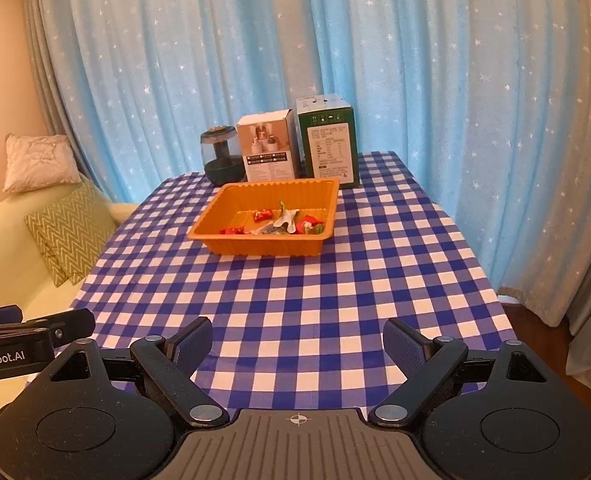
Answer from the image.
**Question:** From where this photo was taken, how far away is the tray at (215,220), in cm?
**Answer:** Close to 65.3 cm.

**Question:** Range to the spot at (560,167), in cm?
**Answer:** That's 81.8 cm.

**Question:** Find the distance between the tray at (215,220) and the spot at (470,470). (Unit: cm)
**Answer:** Roughly 65.3 cm.

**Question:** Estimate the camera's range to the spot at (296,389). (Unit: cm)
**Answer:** It's about 35.6 cm away.

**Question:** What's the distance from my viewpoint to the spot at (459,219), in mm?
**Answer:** Close to 1051 mm.

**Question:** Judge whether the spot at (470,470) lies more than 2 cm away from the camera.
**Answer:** Yes

